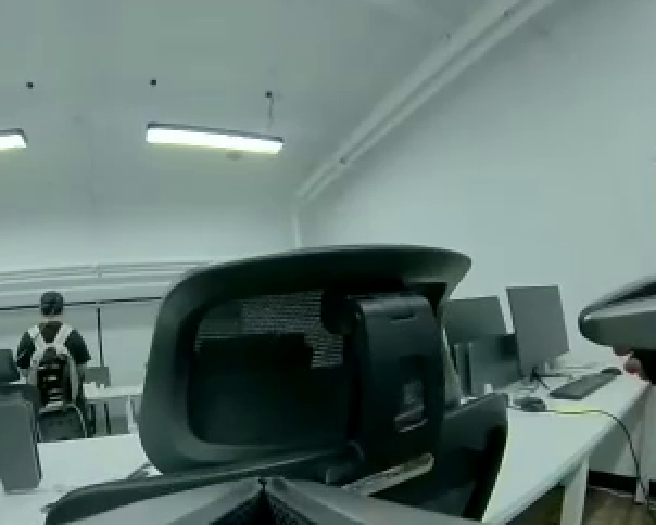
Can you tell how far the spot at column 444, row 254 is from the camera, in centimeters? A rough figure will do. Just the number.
25

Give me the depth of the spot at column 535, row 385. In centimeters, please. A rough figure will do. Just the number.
140

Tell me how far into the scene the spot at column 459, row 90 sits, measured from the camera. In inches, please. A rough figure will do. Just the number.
104

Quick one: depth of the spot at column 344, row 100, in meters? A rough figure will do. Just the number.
3.40

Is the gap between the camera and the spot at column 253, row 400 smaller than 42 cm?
yes

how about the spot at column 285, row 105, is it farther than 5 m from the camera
no

